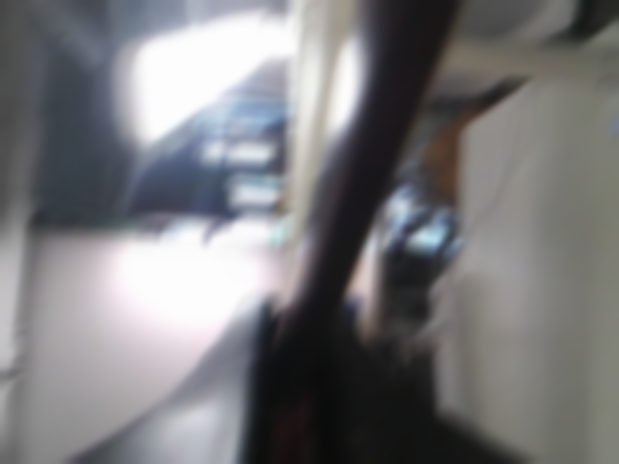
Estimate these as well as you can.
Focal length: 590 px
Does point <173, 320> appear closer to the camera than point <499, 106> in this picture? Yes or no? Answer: No.
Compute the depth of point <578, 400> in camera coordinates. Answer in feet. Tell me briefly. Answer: Roughly 1.9 feet.
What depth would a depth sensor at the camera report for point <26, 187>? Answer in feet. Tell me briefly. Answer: Around 15.0 feet.
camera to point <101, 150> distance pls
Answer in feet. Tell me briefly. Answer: Roughly 19.2 feet.
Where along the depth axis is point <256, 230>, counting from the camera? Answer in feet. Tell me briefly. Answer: About 17.3 feet from the camera.
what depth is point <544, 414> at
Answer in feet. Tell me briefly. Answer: Approximately 2.1 feet.
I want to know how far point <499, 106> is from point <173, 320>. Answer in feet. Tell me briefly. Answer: My estimate is 13.4 feet.
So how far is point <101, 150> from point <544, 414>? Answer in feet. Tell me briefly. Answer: The distance is about 19.0 feet.
